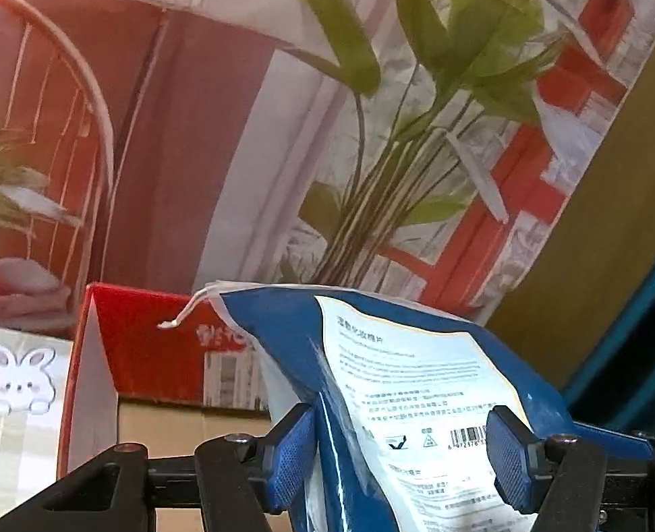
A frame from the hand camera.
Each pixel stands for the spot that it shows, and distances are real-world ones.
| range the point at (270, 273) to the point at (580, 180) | 38.7 centimetres. |
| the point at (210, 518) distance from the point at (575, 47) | 54.6 centimetres. |
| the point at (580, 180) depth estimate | 55.8 centimetres. |
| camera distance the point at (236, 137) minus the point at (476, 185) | -7.8 centimetres. |
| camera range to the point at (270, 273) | 55.7 centimetres. |
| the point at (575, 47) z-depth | 45.4 centimetres. |
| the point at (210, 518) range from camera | 7.2 centimetres. |
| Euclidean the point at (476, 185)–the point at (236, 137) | 26.4 centimetres. |
